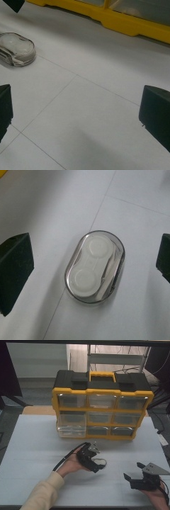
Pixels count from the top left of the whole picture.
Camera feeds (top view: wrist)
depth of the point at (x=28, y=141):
0.127 meters
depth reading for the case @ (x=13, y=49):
0.183 meters
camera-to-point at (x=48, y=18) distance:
0.274 meters
